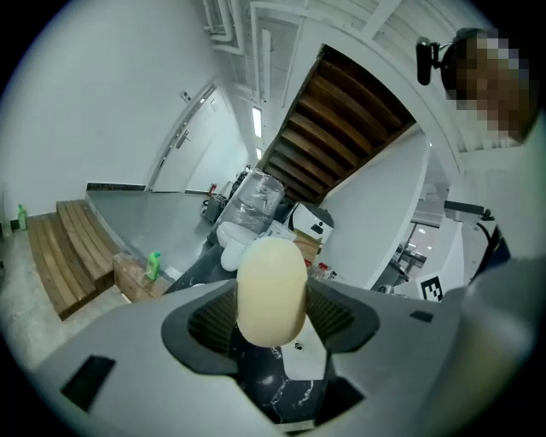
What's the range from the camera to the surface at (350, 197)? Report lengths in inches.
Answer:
Approx. 68.5 in
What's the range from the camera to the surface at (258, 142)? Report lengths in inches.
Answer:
Approx. 165.3 in
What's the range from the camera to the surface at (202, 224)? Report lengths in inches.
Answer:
Approx. 74.9 in
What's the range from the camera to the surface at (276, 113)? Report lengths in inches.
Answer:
Approx. 86.3 in
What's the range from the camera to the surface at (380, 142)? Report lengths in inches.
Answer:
Approx. 47.9 in
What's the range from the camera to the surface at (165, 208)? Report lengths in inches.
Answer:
Approx. 60.7 in
